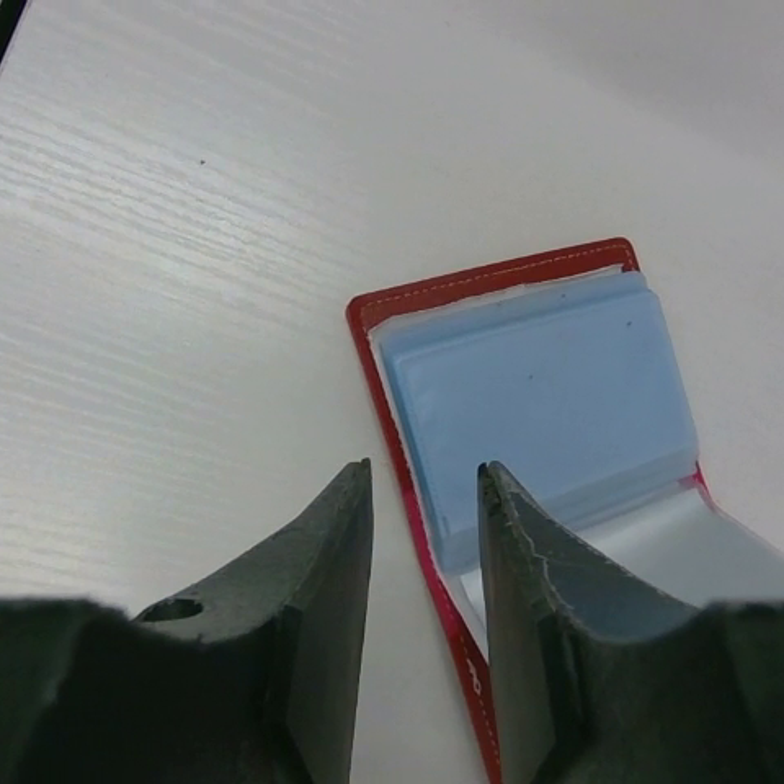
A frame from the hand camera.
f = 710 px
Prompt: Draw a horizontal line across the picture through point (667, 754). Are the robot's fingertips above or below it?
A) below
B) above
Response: B)

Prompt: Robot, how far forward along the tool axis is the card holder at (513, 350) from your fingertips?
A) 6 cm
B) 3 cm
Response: A)

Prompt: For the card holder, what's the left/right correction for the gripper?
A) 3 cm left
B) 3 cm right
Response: B)

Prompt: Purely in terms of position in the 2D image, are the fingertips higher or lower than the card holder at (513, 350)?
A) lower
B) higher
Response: A)

